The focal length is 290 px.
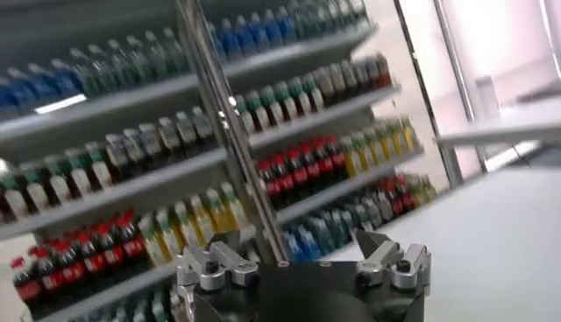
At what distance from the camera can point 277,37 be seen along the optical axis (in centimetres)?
137.0

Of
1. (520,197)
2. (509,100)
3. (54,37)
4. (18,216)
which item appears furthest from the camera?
(509,100)

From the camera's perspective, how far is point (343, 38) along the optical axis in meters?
1.467

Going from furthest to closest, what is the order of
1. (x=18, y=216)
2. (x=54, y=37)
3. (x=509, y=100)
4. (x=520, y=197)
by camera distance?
(x=509, y=100), (x=54, y=37), (x=18, y=216), (x=520, y=197)

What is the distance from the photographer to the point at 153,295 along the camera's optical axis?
1.293 m

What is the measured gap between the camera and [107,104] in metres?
1.115

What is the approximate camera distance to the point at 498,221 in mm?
511

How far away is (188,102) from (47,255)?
2.761ft

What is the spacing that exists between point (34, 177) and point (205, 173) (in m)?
0.682

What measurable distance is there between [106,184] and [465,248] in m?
1.172

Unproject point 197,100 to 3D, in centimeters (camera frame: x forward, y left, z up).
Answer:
(144.4, 41.5, 32.7)

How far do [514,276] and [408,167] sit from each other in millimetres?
1831

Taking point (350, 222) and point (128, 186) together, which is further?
point (350, 222)

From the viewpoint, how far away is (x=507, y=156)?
2531 millimetres

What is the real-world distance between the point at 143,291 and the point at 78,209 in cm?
50.4

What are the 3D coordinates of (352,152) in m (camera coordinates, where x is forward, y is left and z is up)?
(1.412, -0.352, 0.062)

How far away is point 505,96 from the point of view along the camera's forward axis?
2.500 m

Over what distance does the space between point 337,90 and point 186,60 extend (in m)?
0.712

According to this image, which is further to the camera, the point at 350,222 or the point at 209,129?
the point at 350,222

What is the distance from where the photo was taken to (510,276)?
379 mm

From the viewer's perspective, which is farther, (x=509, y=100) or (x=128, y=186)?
(x=509, y=100)

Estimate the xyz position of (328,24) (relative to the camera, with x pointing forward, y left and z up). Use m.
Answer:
(1.437, -0.238, 0.702)

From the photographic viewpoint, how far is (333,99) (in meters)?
1.429
